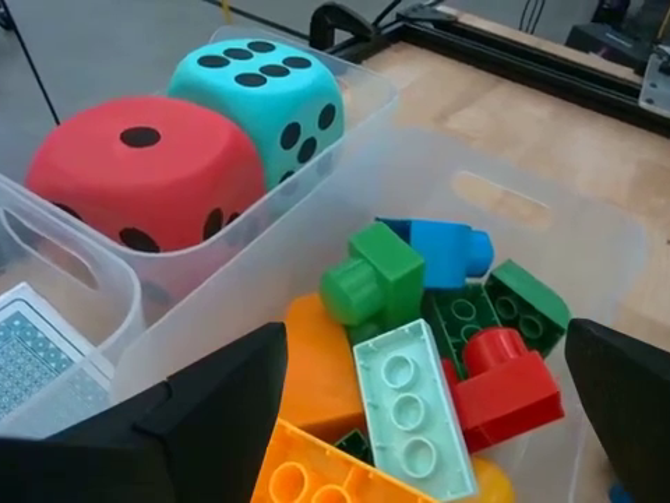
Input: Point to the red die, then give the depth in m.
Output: 141,176, 0.192 m
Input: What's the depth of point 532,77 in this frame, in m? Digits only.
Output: 0.487
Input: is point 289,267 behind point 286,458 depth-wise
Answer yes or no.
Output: Yes.
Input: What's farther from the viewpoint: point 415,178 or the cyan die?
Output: point 415,178
